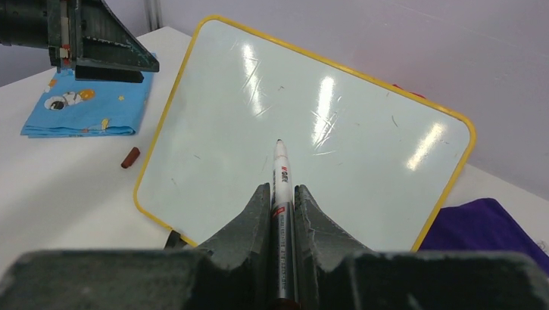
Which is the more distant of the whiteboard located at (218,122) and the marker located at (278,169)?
the whiteboard
